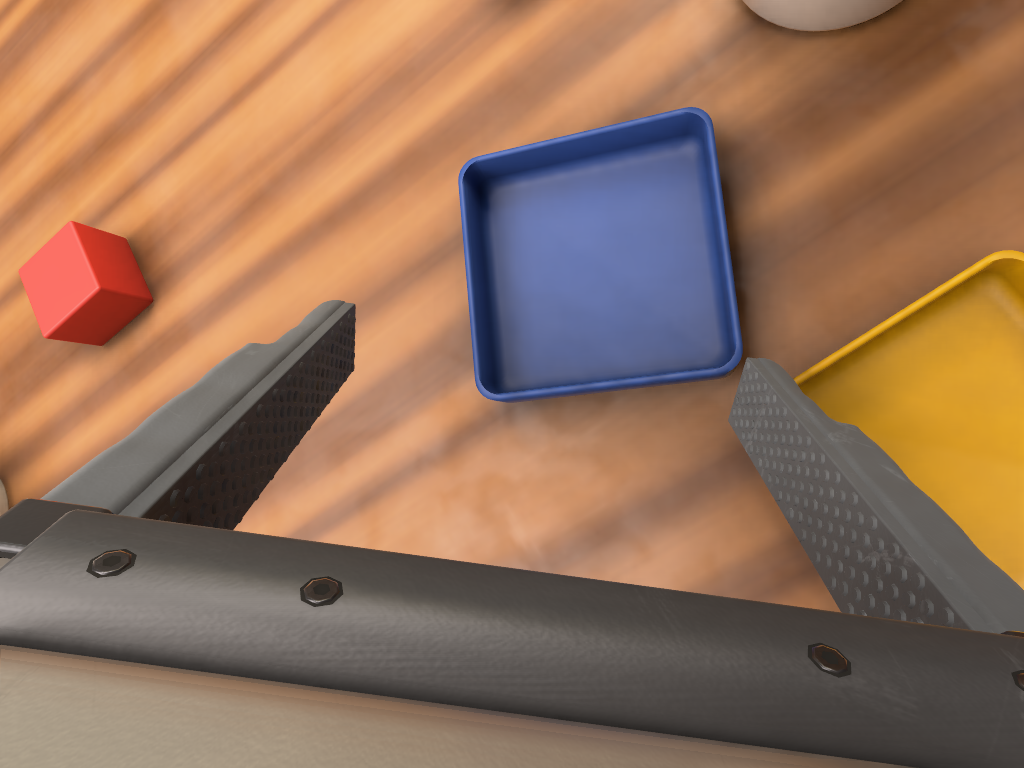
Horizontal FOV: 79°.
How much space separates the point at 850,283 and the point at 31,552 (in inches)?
10.60

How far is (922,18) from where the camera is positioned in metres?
0.249

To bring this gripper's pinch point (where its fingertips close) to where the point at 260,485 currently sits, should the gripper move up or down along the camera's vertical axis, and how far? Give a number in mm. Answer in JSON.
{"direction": "down", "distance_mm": 30}

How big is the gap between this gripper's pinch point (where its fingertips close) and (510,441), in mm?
93

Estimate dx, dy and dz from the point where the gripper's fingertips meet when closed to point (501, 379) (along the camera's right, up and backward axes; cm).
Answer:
(-1.6, -0.5, -8.0)

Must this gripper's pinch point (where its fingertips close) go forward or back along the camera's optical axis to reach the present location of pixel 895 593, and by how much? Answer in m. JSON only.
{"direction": "back", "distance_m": 0.094}

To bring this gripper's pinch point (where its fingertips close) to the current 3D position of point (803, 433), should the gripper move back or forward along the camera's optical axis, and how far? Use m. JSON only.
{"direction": "back", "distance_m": 0.050}

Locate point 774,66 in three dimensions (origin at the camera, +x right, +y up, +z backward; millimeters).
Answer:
(113, 136, -266)

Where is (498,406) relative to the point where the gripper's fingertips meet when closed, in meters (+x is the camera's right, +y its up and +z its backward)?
(-0.018, -0.018, -0.089)

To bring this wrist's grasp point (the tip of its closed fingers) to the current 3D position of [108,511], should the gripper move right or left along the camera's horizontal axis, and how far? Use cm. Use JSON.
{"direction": "left", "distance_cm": 7.2}

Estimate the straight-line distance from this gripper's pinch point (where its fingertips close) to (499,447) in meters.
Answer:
0.096

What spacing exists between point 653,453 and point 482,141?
174mm

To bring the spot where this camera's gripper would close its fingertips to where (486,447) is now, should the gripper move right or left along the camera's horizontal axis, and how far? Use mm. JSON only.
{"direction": "left", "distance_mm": 24}

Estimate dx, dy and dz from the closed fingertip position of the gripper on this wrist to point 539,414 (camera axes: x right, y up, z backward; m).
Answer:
(0.001, -0.021, -0.082)

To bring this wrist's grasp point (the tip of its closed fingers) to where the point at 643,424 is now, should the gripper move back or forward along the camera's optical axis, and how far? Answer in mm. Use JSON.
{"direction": "forward", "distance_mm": 66}

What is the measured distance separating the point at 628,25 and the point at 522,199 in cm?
9.4

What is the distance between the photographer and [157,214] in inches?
14.95

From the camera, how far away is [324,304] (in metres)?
0.196

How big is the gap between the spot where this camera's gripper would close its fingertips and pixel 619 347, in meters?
0.076

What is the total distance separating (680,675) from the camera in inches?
2.61
